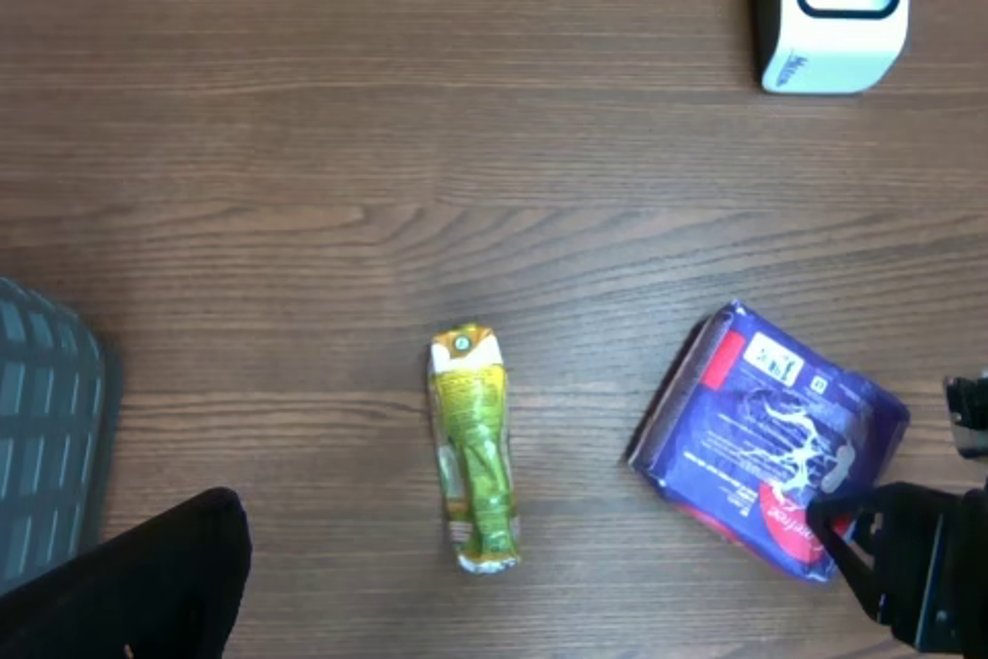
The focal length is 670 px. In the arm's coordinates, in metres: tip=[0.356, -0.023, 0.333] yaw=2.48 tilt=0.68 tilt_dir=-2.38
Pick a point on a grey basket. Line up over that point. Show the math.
Grey basket: pixel (23, 374)
Where the gripper would land: (521, 456)
Gap right in the picture ≈ -0.239 m
Gap up in the picture ≈ 0.038 m
Picture right, in the arm's axes = (cos(yaw), sin(yaw)) = (cos(2.48), sin(2.48)) = (-0.789, 0.614)
Picture up, in the arm's axes = (-sin(yaw), cos(yaw)) = (-0.614, -0.789)
Move = gap right · picture right + gap up · picture up = -0.239 · (-0.789, 0.614) + 0.038 · (-0.614, -0.789) = (0.165, -0.177) m
Target = tip + move = (0.356, -0.023) + (0.165, -0.177) = (0.521, -0.200) m
Distance to move = √(0.165² + (-0.177)²) = 0.242 m
Lined up to begin with (within 0.02 m)? 0.242 ≥ 0.02, so no
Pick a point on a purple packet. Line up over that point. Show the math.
Purple packet: pixel (773, 430)
Where the gripper would land: (521, 456)
Gap right in the picture ≈ 0.143 m
Gap up in the picture ≈ 0.016 m
Picture right, in the arm's axes = (cos(yaw), sin(yaw)) = (cos(2.48), sin(2.48)) = (-0.789, 0.614)
Picture up, in the arm's axes = (-sin(yaw), cos(yaw)) = (-0.614, -0.789)
Move = gap right · picture right + gap up · picture up = 0.143 · (-0.789, 0.614) + 0.016 · (-0.614, -0.789) = (-0.123, 0.075) m
Target = tip + move = (0.356, -0.023) + (-0.123, 0.075) = (0.233, 0.052) m
Distance to move = √((-0.123)² + 0.075²) = 0.144 m
Lined up to begin with (within 0.02 m)? 0.144 ≥ 0.02, so no
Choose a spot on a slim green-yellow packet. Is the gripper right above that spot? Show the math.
Slim green-yellow packet: pixel (467, 370)
Where the gripper would land: (521, 456)
Gap right in the picture ≈ -0.034 m
Gap up in the picture ≈ 0.048 m
Picture right, in the arm's axes = (cos(yaw), sin(yaw)) = (cos(2.48), sin(2.48)) = (-0.789, 0.614)
Picture up, in the arm's axes = (-sin(yaw), cos(yaw)) = (-0.614, -0.789)
Move = gap right · picture right + gap up · picture up = -0.034 · (-0.789, 0.614) + 0.048 · (-0.614, -0.789) = (-0.003, -0.059) m
Target = tip + move = (0.356, -0.023) + (-0.003, -0.059) = (0.353, -0.082) m
Distance to move = √((-0.003)² + (-0.059)²) = 0.059 m
Lined up (within 0.02 m)? 0.059 ≥ 0.02, so no
